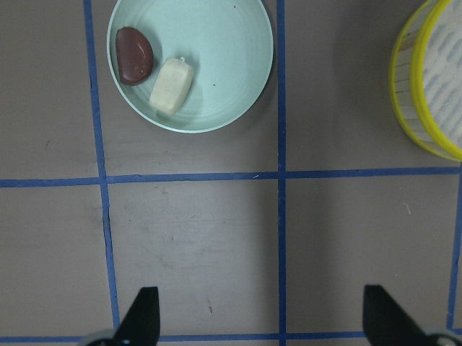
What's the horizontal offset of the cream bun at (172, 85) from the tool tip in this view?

85 mm left

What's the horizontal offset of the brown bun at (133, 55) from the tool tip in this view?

129 mm left

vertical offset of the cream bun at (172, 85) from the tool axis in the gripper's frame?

135 mm up

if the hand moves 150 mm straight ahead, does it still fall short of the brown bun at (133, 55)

yes

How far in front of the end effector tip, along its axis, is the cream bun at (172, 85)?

252 mm

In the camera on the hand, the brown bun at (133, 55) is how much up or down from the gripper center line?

169 mm up

